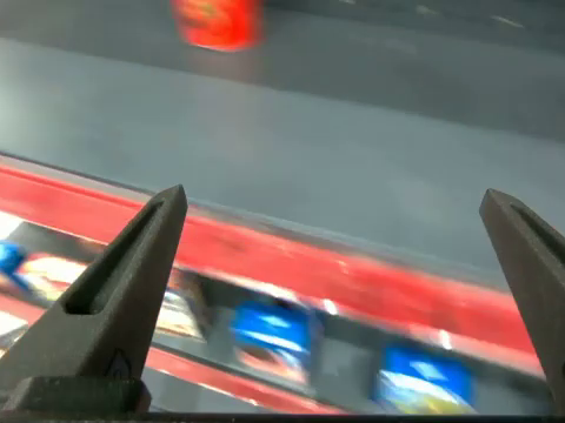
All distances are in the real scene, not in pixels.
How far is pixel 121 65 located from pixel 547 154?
0.364 meters

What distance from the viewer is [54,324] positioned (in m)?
0.075

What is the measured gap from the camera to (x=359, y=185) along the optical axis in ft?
0.844

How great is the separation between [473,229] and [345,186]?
0.085m

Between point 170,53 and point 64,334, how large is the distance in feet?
1.145

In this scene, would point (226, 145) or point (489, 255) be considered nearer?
point (489, 255)

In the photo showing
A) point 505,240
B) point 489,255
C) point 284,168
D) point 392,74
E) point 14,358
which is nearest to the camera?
point 14,358

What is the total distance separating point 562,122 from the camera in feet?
0.970

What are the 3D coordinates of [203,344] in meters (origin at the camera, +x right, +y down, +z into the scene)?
(-0.108, 0.184, 0.539)

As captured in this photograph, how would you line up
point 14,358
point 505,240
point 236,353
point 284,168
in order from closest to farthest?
point 14,358 < point 505,240 < point 284,168 < point 236,353

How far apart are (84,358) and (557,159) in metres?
0.316

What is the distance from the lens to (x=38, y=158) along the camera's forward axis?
11.09 inches

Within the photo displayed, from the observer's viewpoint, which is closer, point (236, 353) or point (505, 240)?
point (505, 240)

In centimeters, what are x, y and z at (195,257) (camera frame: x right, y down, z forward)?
(-5.7, 3.1, 26.1)

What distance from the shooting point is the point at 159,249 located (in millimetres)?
102

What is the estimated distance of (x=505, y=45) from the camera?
0.375 metres

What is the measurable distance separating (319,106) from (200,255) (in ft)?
0.504

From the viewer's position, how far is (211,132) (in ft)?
0.971

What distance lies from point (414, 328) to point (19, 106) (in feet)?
1.125

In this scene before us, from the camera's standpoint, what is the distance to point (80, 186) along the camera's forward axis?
26.5 cm

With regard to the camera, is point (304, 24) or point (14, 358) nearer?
point (14, 358)

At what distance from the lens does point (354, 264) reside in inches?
8.71

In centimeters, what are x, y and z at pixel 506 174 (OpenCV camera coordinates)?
(15.8, -2.6, 26.0)
